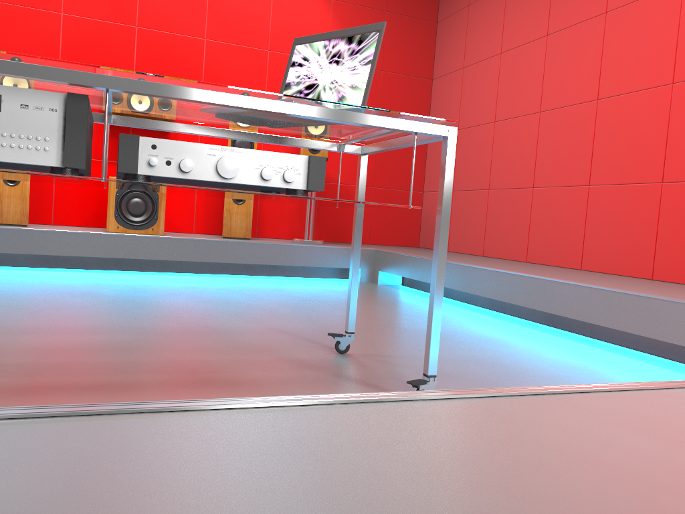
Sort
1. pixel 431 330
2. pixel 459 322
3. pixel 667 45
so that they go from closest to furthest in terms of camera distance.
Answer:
pixel 431 330 → pixel 459 322 → pixel 667 45

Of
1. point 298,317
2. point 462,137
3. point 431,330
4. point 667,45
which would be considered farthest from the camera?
point 462,137

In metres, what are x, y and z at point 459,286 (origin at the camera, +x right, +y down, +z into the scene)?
(0.65, 0.16, 3.28)

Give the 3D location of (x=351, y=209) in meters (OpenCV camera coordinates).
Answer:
(0.08, -0.41, 5.11)

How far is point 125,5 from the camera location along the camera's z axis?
4.34 metres

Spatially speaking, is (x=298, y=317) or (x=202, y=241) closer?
(x=298, y=317)

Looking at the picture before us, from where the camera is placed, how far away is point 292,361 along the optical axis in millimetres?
1796

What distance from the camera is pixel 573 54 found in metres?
3.67

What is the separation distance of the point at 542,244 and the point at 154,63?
3.09 m

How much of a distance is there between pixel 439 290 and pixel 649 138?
2.29 metres

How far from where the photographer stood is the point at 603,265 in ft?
11.0

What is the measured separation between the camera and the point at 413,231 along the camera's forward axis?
535 cm

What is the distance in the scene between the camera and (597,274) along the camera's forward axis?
3247 millimetres

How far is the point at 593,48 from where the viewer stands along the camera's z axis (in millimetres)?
3520

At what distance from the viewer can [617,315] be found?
7.41ft

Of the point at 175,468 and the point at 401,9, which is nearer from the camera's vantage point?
the point at 175,468

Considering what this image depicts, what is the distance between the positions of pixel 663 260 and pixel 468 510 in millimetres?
3040

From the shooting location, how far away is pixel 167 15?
14.6 feet

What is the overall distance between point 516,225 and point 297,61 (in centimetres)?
272

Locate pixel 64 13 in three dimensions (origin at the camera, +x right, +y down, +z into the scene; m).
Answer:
(-1.97, -1.72, 4.20)

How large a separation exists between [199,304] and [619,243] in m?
2.27

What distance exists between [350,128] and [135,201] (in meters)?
2.66

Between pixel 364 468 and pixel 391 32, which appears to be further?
pixel 391 32
